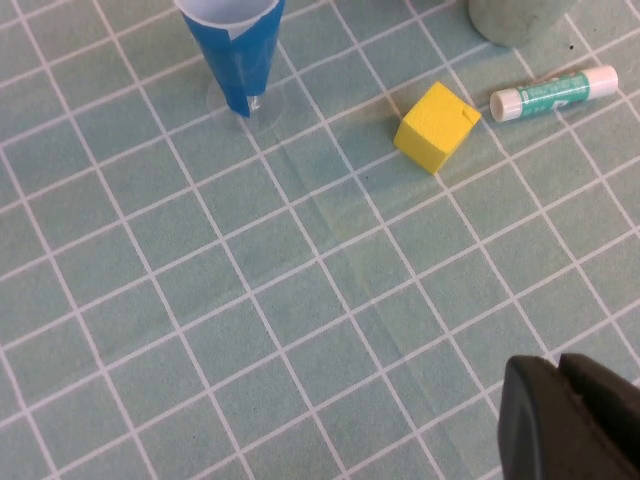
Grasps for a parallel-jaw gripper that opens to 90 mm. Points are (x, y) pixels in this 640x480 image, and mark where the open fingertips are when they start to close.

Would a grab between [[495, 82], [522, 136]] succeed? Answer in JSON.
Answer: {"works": true}

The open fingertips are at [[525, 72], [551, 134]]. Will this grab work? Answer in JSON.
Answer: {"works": true}

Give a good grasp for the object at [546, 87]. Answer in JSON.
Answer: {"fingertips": [[540, 72], [562, 125]]}

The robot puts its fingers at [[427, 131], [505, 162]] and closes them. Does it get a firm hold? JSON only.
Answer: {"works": false, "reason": "finger_hits_object"}

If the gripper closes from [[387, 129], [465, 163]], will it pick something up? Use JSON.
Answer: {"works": true}

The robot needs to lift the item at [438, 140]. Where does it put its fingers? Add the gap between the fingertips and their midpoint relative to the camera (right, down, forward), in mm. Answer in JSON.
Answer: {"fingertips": [[398, 111], [466, 165]], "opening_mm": 57, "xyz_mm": [72, -70, 396]}

